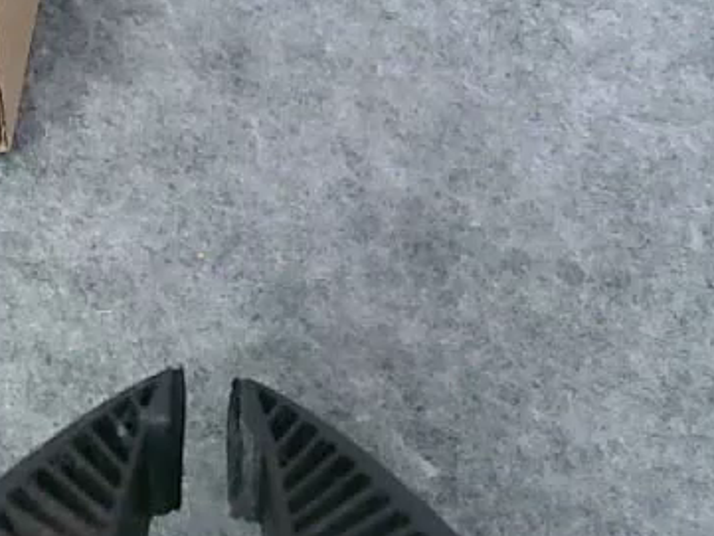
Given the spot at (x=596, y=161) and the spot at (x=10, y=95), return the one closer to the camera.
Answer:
The spot at (x=10, y=95)
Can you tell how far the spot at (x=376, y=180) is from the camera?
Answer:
0.198 meters
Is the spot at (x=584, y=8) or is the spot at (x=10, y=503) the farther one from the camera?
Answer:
The spot at (x=584, y=8)
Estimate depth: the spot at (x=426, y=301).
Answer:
0.191 meters
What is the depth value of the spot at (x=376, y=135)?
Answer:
0.202 meters
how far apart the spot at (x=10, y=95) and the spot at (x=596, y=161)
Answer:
0.132 meters
